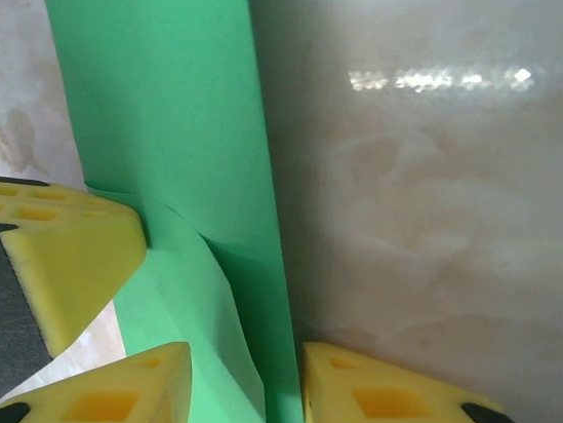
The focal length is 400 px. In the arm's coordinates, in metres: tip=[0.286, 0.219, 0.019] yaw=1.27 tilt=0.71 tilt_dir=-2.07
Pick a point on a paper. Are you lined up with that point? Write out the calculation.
Paper: at (162, 92)
Where the gripper would land if it went straight down: (265, 346)
Offset right in the image ≈ -0.031 m
Offset up in the image ≈ 0.059 m
Image right, in the arm's axes = (cos(yaw), sin(yaw)) = (cos(1.27), sin(1.27)) = (0.296, 0.955)
Image up, in the arm's axes = (-sin(yaw), cos(yaw)) = (-0.955, 0.296)
Move = offset right * image right + offset up * image up = -0.031 * (0.296, 0.955) + 0.059 * (-0.955, 0.296) = (-0.066, -0.012) m
Target = tip + move = (0.286, 0.219) + (-0.066, -0.012) = (0.220, 0.207) m
Length of the move = sqrt((-0.066)^2 + (-0.012)^2) = 0.067 m
Lined up (within 0.02 m)? 0.067 >= 0.02, so no
